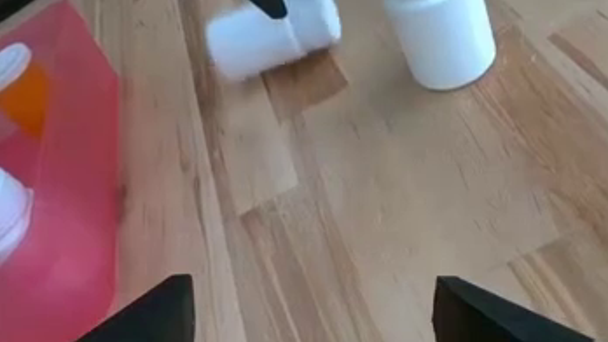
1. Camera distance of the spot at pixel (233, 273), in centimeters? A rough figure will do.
About 26 cm.
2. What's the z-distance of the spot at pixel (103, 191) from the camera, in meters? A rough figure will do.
About 0.32 m.
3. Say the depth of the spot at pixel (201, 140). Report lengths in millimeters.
About 336 mm.
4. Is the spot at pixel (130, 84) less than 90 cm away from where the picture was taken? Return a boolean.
True
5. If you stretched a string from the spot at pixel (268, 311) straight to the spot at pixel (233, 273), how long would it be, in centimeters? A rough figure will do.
About 3 cm.
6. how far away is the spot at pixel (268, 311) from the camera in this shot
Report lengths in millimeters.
About 237 mm.
